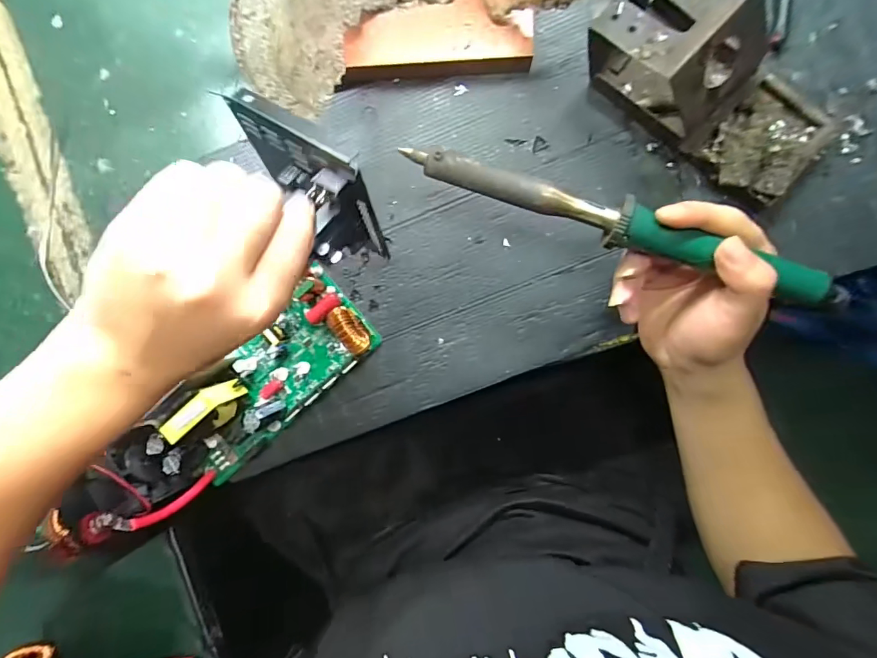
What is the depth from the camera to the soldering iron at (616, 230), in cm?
26.6
